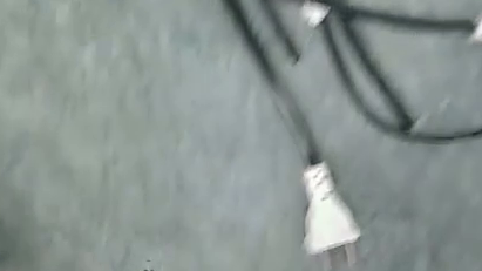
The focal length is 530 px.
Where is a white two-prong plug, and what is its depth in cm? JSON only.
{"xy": [328, 223], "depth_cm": 25.6}
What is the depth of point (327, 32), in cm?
23.8
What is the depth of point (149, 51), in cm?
23.4
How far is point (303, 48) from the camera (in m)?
0.24
